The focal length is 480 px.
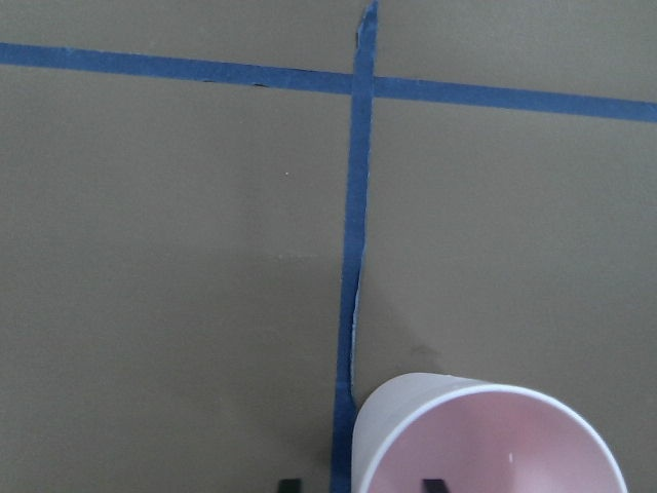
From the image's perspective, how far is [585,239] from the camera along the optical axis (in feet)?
0.722

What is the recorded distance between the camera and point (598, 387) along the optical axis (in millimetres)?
214

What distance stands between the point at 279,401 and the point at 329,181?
0.098m

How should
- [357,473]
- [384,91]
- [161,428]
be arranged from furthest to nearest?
[384,91], [161,428], [357,473]

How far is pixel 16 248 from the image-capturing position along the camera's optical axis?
202 millimetres

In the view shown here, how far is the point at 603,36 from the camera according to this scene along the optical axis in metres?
0.230

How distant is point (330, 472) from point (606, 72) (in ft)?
0.739

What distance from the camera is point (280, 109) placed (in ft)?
0.707

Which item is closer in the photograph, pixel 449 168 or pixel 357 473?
pixel 357 473

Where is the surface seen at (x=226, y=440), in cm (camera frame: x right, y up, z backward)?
(-4.3, -8.0, -20.1)

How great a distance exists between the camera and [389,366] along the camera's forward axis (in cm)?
20.9

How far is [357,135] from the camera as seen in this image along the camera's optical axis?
0.712 feet

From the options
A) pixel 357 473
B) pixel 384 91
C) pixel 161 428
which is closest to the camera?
pixel 357 473

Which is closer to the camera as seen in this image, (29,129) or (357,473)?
(357,473)

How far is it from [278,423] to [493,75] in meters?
0.186

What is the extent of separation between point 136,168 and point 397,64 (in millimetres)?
128

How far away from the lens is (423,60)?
0.223m

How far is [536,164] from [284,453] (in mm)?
171

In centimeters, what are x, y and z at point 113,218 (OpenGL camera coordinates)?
(-9.3, 1.3, -20.6)

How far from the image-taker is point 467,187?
0.218 metres

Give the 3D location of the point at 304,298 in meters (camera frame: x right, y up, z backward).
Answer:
(-0.011, -0.021, -0.209)

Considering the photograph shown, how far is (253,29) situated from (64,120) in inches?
3.66
